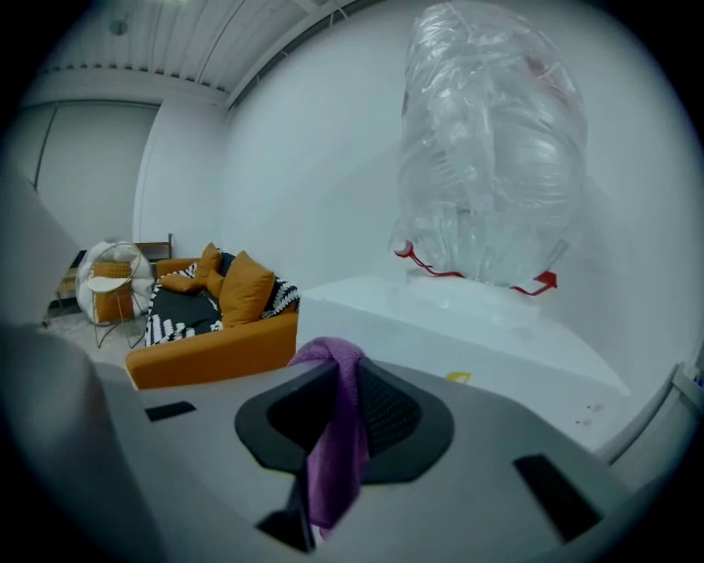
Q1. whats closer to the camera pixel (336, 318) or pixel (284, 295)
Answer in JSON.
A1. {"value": "pixel (336, 318)"}

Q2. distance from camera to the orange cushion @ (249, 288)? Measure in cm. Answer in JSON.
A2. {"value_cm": 61.8}

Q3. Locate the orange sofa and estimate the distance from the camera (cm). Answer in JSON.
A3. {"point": [220, 354], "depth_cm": 42.9}

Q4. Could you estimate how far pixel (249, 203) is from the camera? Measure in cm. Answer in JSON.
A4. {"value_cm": 104.5}

